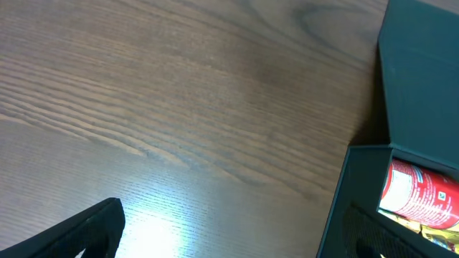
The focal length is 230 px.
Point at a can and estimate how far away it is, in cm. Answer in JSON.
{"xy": [419, 196], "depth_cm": 25.6}
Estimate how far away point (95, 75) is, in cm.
31.6
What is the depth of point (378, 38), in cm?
33.9
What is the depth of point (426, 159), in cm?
25.0
